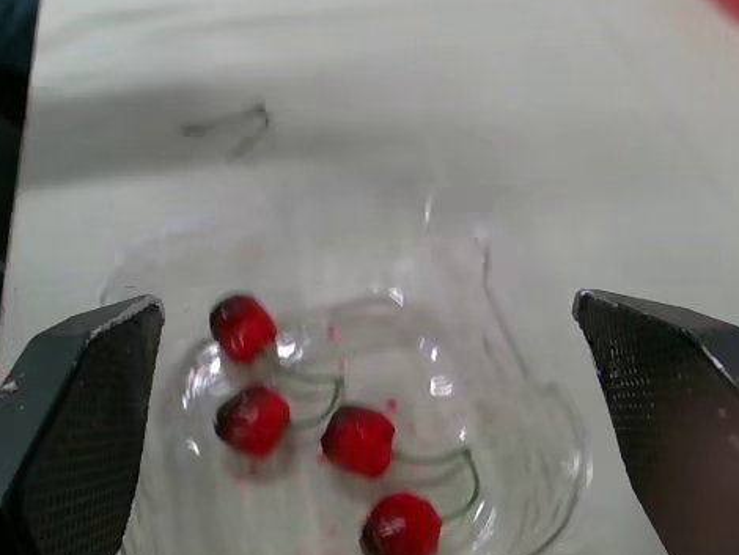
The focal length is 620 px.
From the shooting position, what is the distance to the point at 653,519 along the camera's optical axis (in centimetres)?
8.5

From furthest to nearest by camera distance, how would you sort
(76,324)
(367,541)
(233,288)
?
(233,288), (367,541), (76,324)

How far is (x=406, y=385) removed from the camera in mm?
291

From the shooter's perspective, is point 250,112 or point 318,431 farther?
point 250,112

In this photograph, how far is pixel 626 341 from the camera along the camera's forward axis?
0.304ft

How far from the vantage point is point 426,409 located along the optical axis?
28.5cm

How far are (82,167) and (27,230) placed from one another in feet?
0.167

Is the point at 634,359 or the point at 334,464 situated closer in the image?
the point at 634,359

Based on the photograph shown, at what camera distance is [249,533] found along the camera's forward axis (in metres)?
0.252

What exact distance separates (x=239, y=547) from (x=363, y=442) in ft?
0.219

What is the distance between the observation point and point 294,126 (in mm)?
382

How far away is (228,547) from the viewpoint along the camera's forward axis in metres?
0.250

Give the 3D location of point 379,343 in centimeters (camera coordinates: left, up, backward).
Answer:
(-0.5, -3.2, -30.1)

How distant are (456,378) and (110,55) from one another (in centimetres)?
32.2

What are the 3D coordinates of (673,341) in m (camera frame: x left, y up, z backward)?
(-0.038, -0.008, -0.080)

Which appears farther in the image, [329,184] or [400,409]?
[329,184]

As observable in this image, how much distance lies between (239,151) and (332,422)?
18.6 centimetres

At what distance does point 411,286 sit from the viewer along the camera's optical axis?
31.8cm

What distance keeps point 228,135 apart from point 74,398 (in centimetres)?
33.1

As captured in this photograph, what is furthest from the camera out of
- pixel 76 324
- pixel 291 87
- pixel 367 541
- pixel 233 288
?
pixel 291 87

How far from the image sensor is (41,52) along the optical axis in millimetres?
417

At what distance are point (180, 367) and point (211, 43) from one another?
0.805 feet

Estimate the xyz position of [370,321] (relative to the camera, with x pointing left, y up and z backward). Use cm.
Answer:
(0.0, -2.1, -30.7)
